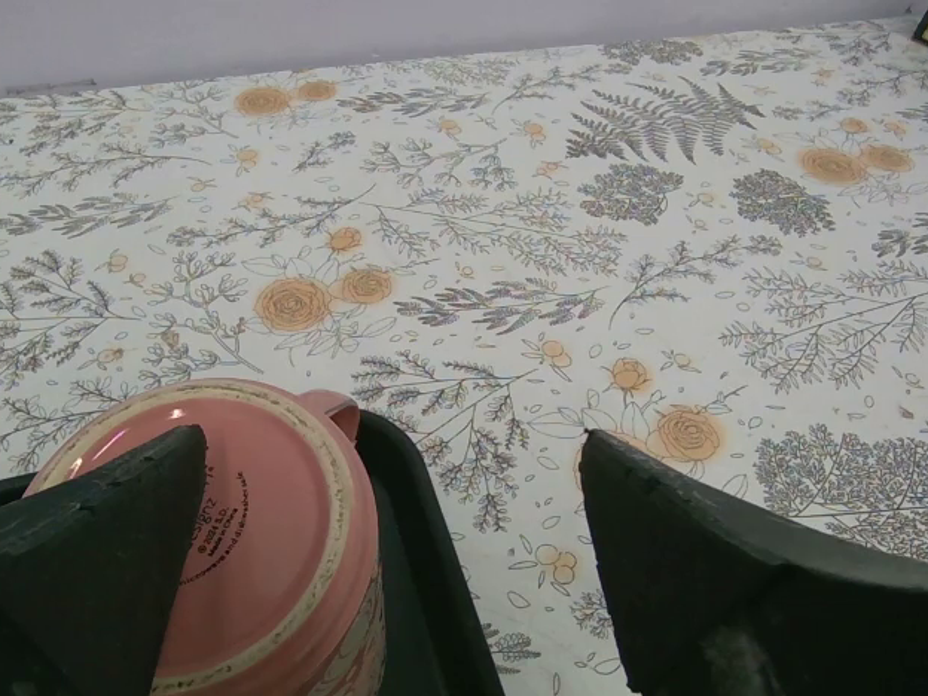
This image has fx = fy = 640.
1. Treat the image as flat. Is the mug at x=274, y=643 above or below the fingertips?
below
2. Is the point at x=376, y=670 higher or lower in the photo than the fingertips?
lower
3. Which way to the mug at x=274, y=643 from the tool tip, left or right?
left
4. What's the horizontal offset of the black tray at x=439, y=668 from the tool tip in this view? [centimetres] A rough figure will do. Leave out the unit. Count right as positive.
+2
